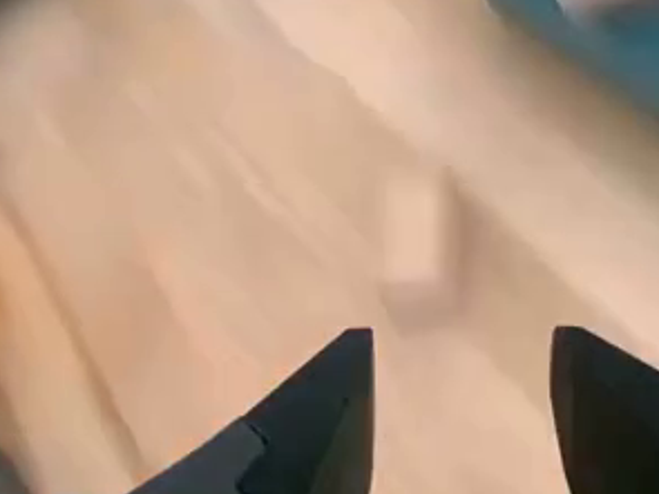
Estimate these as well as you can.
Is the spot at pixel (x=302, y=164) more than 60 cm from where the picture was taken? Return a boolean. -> False
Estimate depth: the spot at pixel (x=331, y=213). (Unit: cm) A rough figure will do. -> 34 cm.
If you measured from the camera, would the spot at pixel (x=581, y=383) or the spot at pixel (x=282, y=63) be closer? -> The spot at pixel (x=581, y=383).
